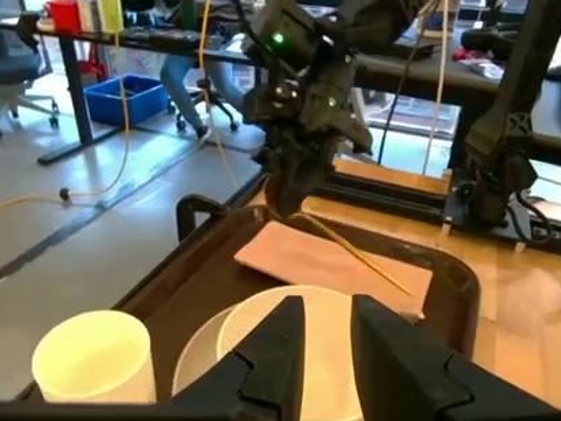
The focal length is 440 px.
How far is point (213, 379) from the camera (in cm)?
6.6
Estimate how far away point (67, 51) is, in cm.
258.8
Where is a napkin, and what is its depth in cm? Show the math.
Location: (283, 249)
Edges: (249, 242), (425, 297)
Size in pixels = √((425 − 249)² + (297 − 242)²) = 184 px
Actual size ≈ 24.1 cm
Depth = focal length × actual size ÷ size in pixels = 440 × 24.1 ÷ 184 = 57.6 cm
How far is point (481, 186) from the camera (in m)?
0.656
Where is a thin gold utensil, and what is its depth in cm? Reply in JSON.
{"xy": [358, 260], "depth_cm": 59.6}
